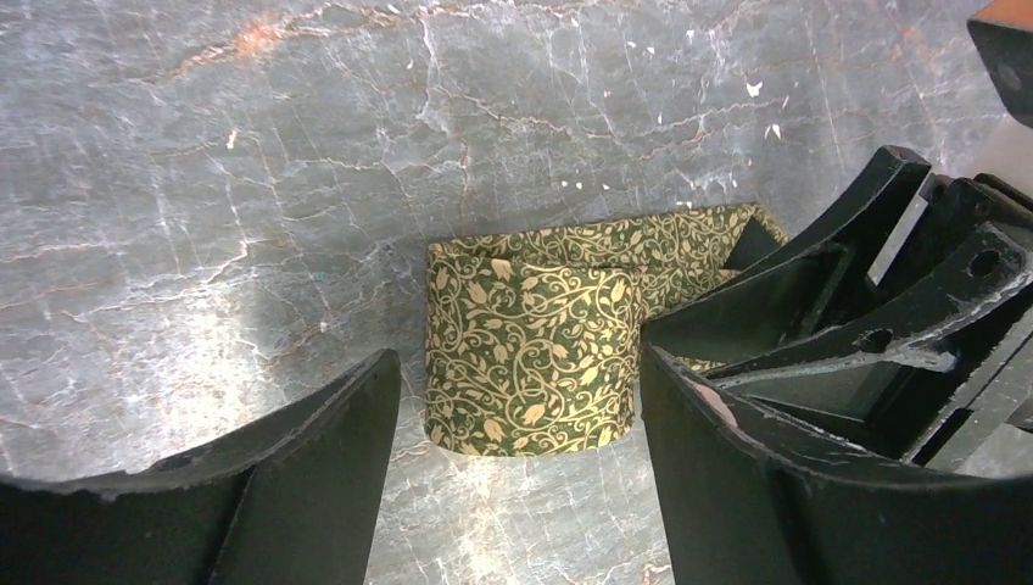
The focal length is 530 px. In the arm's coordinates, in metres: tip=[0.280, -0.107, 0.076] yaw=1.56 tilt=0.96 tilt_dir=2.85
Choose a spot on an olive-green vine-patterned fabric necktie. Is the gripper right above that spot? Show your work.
Olive-green vine-patterned fabric necktie: at (543, 297)
Spot straight below the gripper: (501, 356)
Error right in the image ≈ 0.012 m
Error up in the image ≈ 0.017 m
Image right, in the arm's axes = (cos(yaw), sin(yaw)) = (cos(1.56), sin(1.56)) = (0.011, 1.000)
Image up, in the arm's axes = (-sin(yaw), cos(yaw)) = (-1.000, 0.011)
Move = error right * image right + error up * image up = 0.012 * (0.011, 1.000) + 0.017 * (-1.000, 0.011) = (-0.017, 0.012) m
Target = tip + move = (0.280, -0.107) + (-0.017, 0.012) = (0.263, -0.095) m
Length of the move = sqrt((-0.017)^2 + 0.012^2) = 0.021 m
Lined up (within 0.02 m)? 0.021 >= 0.02, so no
